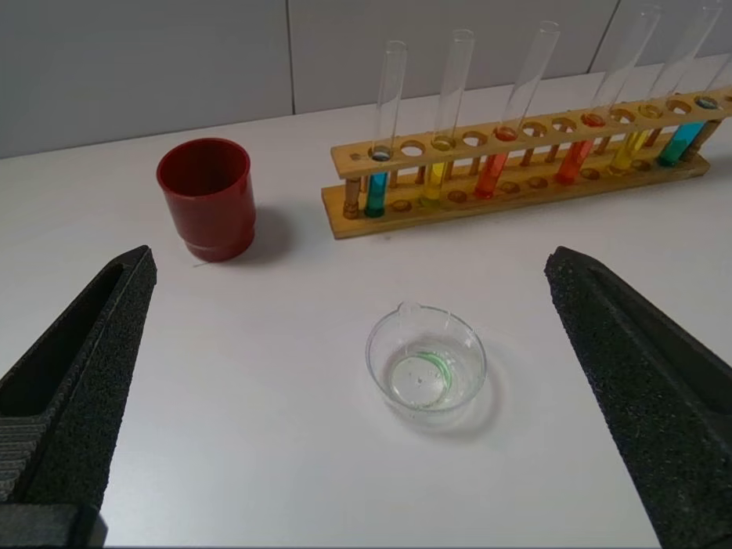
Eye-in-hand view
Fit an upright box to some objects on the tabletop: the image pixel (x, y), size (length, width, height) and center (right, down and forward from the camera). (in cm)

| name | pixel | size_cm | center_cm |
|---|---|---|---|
| clear glass beaker | [428, 362] | [8.9, 8.9, 1.7] | [4.9, 6.7, 41.1] |
| red cup | [205, 183] | [8.5, 7.9, 8.1] | [-14.3, -6.7, 46.0] |

